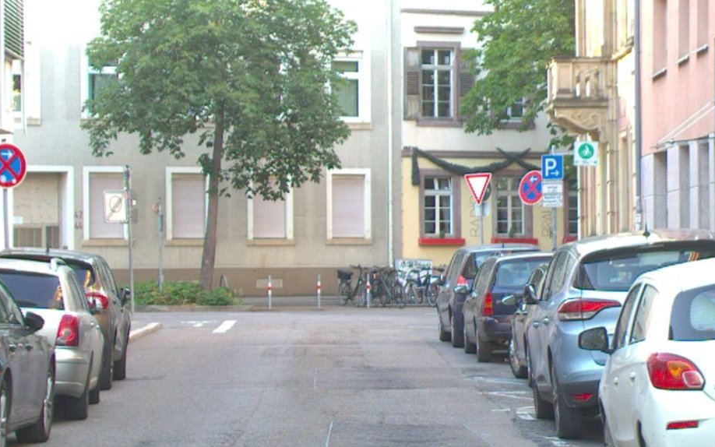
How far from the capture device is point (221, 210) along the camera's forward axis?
78.6m

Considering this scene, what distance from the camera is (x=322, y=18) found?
233 ft

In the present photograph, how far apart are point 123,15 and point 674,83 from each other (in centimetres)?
3322

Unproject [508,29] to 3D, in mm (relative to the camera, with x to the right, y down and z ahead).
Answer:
(4461, -5712, 79075)

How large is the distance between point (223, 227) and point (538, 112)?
9820mm

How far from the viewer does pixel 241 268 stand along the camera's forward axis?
78.6 meters

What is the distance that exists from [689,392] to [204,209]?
209ft

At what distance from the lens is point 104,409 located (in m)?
25.1

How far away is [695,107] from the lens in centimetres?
4355

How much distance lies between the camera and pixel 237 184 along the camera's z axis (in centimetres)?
7250

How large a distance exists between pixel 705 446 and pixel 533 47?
59665 millimetres

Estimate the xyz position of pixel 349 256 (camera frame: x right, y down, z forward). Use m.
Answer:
(-0.26, 0.99, 79.99)

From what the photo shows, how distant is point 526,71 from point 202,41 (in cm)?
1236

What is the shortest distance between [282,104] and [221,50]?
3018 mm

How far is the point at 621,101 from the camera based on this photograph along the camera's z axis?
52867 millimetres

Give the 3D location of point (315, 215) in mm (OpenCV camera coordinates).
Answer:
(-1256, -246, 79564)

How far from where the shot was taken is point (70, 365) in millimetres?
21646

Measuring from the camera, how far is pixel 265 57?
259ft
